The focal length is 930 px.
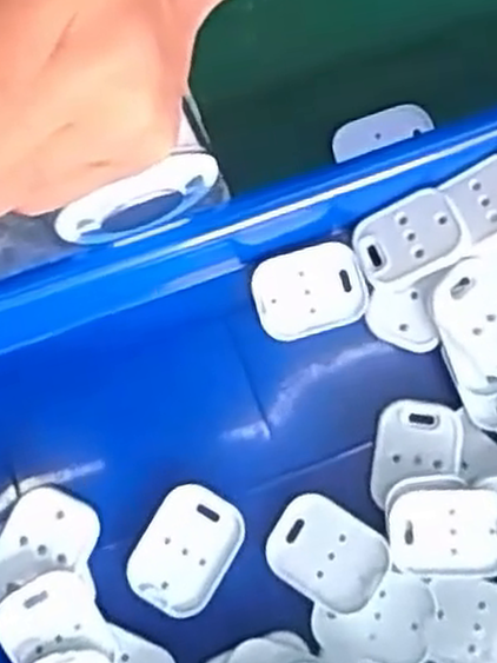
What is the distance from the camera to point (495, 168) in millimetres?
329

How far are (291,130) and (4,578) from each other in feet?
0.618

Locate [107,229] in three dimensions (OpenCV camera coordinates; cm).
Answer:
(-4.8, -3.6, 31.9)

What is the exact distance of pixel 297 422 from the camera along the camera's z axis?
1.098 feet

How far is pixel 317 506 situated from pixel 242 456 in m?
0.031

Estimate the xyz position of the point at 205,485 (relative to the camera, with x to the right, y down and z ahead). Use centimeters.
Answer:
(-1.5, 5.3, 32.9)

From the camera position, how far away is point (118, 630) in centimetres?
31.8

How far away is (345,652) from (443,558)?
0.045 metres

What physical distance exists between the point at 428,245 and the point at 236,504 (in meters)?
0.113

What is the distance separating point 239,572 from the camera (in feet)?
1.062

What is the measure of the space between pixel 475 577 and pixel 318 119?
0.575 feet

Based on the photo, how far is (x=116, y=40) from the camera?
216 mm

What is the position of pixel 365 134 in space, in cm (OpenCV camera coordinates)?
(4.5, -7.6, 35.2)

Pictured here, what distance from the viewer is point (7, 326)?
0.324 m

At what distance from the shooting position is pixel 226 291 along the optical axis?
0.345 metres

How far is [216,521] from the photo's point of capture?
1.071 feet

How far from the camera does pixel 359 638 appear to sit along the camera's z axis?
317 millimetres
